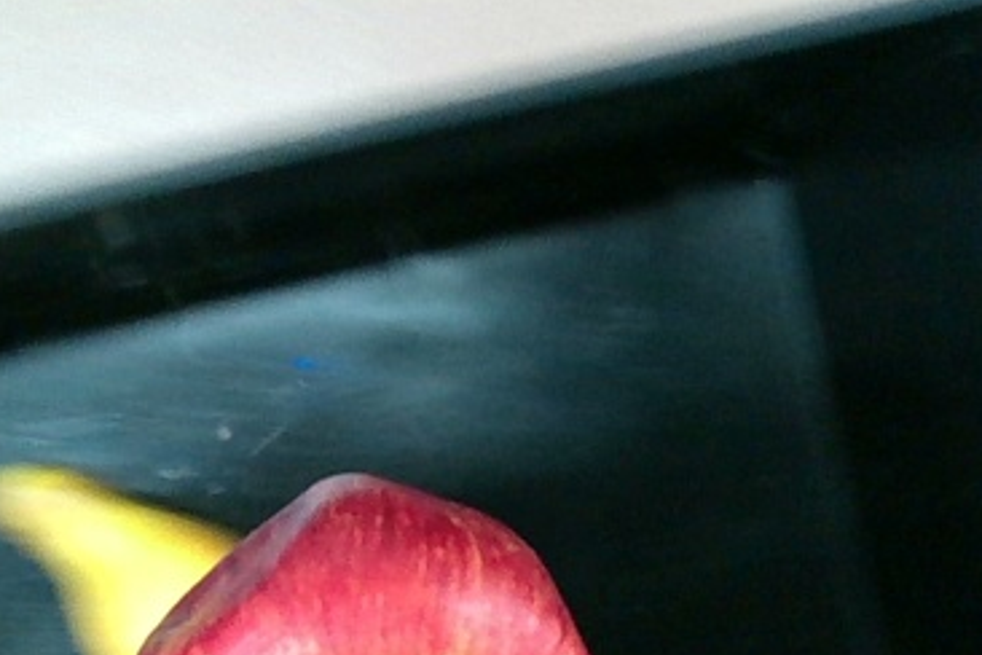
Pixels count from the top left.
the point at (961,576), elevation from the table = 1.5 inches
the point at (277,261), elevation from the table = 0.0 inches
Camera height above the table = 10.5 inches
